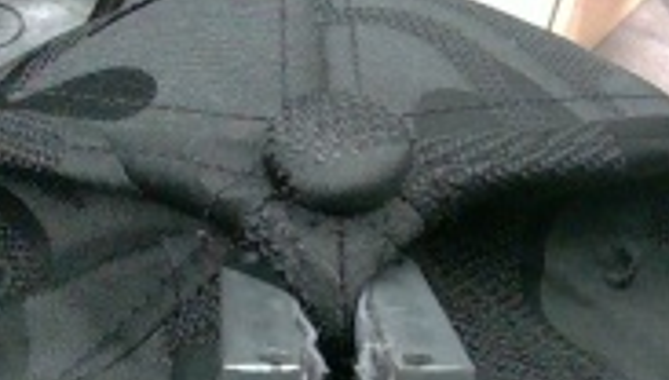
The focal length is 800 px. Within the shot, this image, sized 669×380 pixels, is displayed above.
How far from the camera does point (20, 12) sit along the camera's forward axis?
1854 mm

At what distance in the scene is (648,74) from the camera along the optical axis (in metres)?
1.813

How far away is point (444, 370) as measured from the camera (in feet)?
0.257

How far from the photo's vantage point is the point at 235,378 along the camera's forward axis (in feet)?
0.256

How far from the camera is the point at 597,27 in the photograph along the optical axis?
1.789 metres
